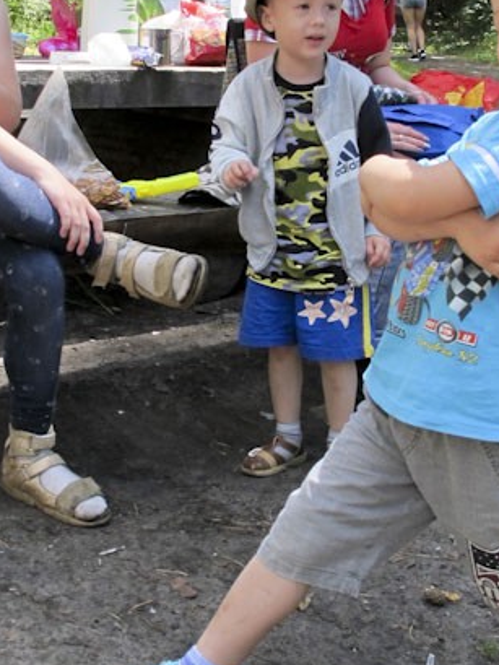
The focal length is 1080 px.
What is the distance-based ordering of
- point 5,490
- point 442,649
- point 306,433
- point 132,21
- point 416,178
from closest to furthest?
point 416,178
point 442,649
point 5,490
point 306,433
point 132,21

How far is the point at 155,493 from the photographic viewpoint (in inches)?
129

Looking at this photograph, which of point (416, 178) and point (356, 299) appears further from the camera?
point (356, 299)

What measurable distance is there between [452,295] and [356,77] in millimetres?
1507

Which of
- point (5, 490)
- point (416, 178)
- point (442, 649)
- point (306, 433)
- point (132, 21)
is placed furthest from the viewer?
point (132, 21)

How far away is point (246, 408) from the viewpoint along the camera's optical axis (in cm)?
393

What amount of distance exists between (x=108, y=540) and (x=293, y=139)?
124cm

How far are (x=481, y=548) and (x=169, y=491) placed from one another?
5.02 feet

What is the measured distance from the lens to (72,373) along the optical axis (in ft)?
12.6

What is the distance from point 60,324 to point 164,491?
0.62m

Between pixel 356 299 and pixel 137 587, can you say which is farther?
pixel 356 299

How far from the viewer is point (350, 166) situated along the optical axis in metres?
3.12

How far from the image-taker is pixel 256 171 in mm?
2981

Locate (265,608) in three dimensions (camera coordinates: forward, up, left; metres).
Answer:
(2.05, -0.51, -0.03)

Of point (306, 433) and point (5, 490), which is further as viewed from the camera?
point (306, 433)

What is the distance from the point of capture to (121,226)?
349 cm

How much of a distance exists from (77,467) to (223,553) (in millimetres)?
713

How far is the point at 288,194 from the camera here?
3.16m

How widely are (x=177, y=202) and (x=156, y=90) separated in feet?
1.94

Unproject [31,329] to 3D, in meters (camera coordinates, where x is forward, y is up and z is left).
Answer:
(2.98, 0.01, 0.59)

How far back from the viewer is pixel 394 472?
198 centimetres

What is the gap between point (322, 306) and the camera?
322 centimetres

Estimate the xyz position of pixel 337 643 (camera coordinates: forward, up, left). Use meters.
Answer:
(2.53, -0.70, -0.20)
